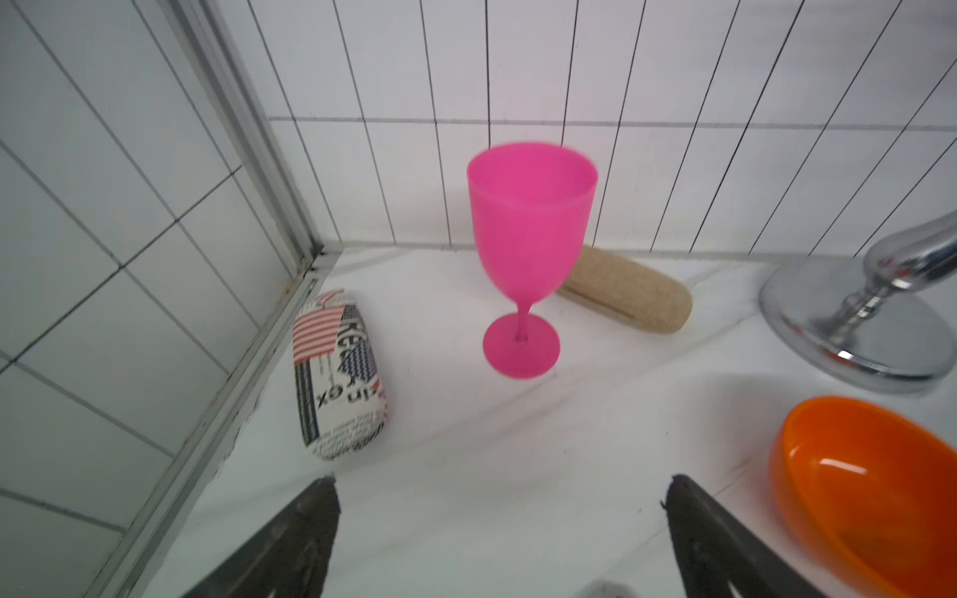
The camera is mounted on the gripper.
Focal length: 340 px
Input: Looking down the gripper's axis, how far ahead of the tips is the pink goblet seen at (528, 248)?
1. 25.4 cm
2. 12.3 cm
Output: 2. 12.3 cm
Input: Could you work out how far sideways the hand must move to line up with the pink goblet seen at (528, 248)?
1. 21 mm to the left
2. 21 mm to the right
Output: 2. 21 mm to the right
